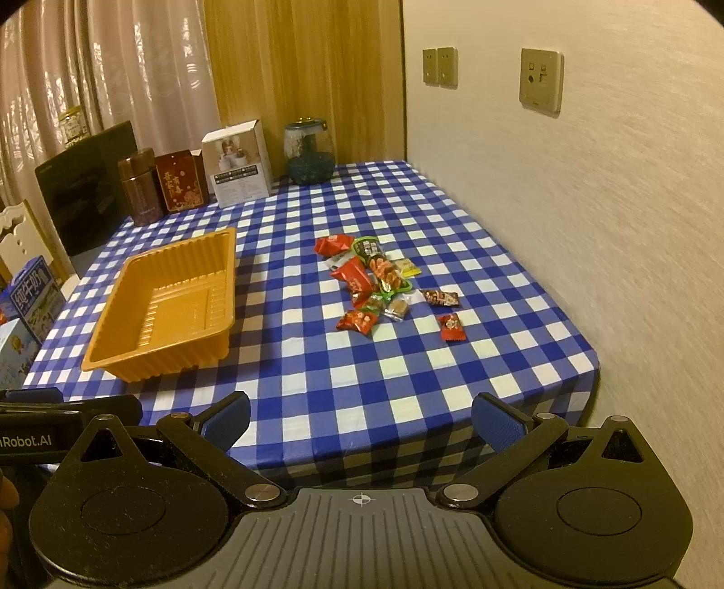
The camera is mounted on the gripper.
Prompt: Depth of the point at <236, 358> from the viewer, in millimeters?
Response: I'd say 394 mm.

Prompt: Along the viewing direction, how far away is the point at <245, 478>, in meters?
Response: 0.061 m.

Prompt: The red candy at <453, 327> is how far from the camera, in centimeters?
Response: Looks like 38.5 cm.

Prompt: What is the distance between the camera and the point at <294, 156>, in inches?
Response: Maybe 29.7 in.

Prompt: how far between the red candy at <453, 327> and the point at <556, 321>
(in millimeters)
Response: 151 mm or so.

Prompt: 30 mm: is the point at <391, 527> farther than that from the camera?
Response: yes

